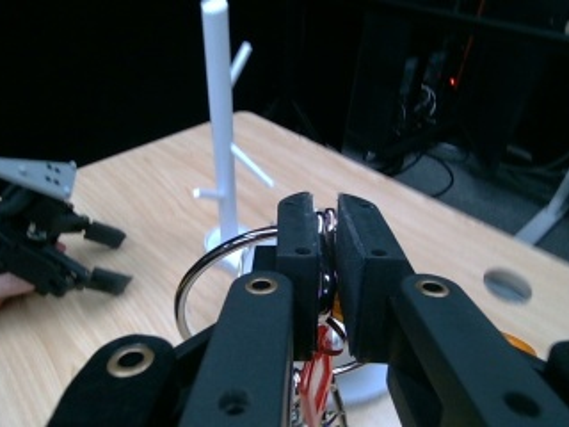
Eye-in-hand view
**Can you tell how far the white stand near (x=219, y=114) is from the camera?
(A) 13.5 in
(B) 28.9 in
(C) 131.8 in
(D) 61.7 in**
A

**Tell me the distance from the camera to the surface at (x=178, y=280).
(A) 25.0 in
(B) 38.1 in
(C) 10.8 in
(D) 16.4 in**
D

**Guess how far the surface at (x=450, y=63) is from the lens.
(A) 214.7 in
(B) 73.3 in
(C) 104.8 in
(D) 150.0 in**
B

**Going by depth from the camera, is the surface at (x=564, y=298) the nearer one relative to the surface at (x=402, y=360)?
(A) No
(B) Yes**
A

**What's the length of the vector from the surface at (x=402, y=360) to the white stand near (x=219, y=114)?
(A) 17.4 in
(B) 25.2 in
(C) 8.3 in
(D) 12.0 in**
D

